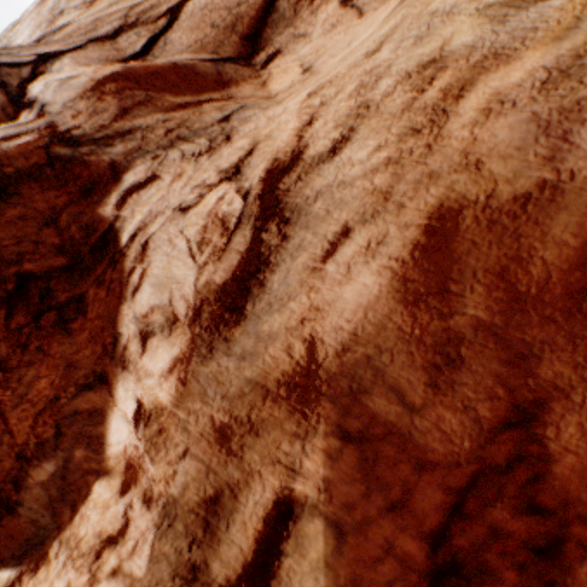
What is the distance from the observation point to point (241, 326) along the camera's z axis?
513 cm

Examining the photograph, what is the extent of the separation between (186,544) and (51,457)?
2.13m

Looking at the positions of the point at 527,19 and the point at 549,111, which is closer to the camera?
the point at 549,111

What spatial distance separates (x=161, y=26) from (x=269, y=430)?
30.7 ft

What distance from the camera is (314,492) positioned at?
167 inches

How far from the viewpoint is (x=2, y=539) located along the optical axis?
19.9 ft

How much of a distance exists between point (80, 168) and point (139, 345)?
9.66 ft

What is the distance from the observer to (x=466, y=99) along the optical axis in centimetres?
514

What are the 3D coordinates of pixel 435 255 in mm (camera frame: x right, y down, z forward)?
(1133, -269, 4459)

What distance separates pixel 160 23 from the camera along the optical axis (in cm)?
1154

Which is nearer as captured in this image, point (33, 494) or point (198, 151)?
point (33, 494)

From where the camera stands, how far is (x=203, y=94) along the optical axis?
911 cm

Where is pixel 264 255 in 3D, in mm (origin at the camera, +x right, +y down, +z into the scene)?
(-266, -313, 5353)

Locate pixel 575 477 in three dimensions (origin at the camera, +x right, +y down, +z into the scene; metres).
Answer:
(2.04, 1.33, 3.74)

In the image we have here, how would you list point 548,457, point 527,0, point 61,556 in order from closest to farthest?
1. point 548,457
2. point 61,556
3. point 527,0

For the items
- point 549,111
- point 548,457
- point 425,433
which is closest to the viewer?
point 548,457

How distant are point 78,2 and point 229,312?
13320mm

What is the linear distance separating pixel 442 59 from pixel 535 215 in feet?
7.61

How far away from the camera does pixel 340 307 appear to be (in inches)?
185

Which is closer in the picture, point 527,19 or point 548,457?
point 548,457

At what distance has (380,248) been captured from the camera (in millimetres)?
4707

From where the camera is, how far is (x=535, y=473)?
3.84 meters

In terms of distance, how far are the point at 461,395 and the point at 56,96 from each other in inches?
298
